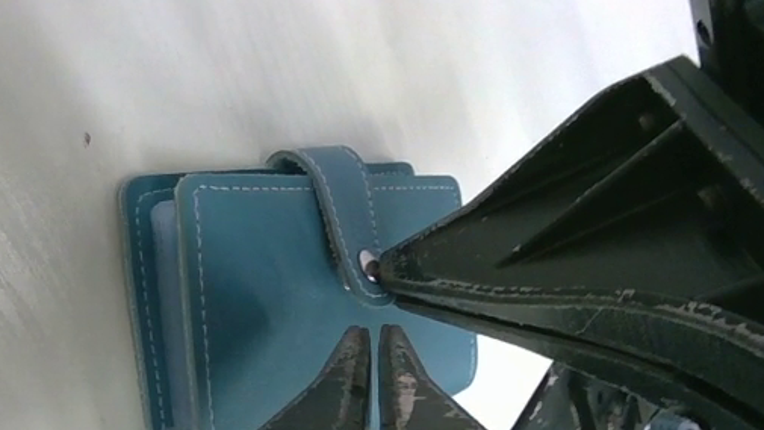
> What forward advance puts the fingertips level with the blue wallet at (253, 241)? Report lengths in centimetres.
1.7 centimetres.
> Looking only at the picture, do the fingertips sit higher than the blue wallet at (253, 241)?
No.
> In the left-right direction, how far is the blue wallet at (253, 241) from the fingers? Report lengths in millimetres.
Left by 27 millimetres.
